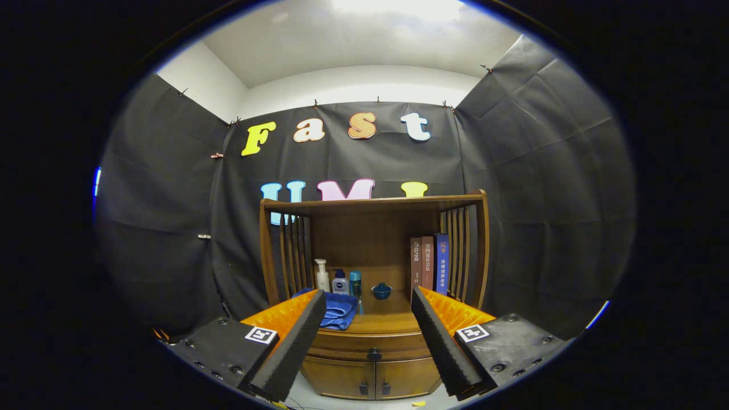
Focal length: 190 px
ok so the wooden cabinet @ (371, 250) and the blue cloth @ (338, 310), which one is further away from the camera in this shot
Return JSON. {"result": "wooden cabinet"}
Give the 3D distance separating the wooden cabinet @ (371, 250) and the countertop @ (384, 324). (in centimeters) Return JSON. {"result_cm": 35.3}
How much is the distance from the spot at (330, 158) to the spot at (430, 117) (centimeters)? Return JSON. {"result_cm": 88.9}
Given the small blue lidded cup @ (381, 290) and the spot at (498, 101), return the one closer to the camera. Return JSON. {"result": "small blue lidded cup @ (381, 290)"}
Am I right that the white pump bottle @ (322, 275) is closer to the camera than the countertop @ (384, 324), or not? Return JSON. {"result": false}
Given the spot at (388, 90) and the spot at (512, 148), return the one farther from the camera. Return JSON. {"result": "spot at (388, 90)"}
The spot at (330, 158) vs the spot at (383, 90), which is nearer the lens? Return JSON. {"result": "spot at (330, 158)"}
